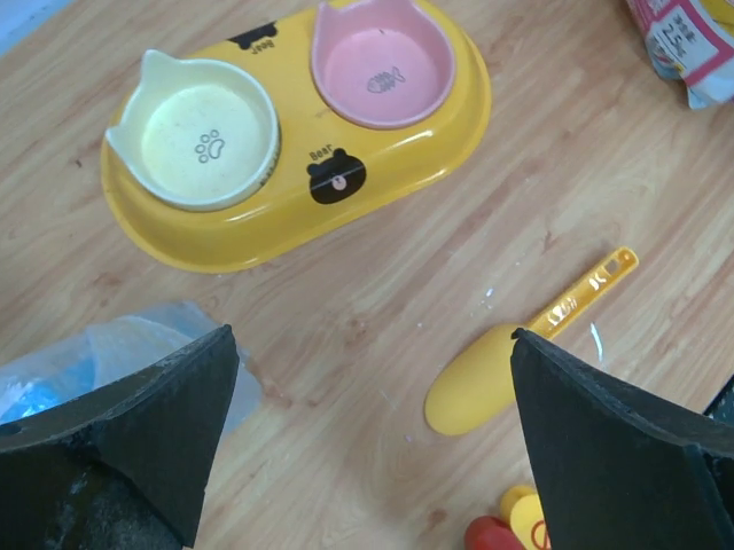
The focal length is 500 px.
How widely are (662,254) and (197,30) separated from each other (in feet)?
1.642

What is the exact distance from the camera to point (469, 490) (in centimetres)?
41.6

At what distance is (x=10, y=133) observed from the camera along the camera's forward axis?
0.470 meters

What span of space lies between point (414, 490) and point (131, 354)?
0.845ft

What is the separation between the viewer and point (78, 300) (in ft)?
1.446

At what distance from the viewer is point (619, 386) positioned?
0.329 ft

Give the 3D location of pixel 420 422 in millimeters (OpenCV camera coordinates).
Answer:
(46, 127, 426)

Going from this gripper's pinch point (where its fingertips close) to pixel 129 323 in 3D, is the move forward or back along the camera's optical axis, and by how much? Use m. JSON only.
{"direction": "forward", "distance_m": 0.177}

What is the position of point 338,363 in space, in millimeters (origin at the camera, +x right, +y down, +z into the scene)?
(-24, 78, 434)

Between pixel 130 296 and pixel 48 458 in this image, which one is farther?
pixel 130 296

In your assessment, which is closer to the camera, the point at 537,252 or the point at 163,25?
the point at 537,252

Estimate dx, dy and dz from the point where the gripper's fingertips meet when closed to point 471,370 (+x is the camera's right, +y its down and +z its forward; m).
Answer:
(0.086, 0.061, 0.263)

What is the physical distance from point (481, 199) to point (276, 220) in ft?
0.624

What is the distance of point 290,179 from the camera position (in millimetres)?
422

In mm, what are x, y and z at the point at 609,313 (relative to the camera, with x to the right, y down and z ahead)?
(223, 35, 447)

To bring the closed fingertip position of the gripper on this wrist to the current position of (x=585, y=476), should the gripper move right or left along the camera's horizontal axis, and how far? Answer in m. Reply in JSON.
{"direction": "right", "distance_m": 0.041}

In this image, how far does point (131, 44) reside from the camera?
48.9 cm

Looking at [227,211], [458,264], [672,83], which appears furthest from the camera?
[672,83]

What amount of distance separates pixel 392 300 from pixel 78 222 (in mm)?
295

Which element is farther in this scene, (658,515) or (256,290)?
(256,290)

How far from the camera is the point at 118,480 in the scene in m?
0.081

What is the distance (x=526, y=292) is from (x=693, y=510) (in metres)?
0.400

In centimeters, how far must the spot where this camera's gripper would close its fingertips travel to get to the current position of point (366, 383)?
29.3

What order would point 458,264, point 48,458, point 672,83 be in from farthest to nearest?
point 672,83, point 458,264, point 48,458

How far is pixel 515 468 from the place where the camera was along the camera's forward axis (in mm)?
421

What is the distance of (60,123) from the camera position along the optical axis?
1.551 feet

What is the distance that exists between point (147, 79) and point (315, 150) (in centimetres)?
14.7
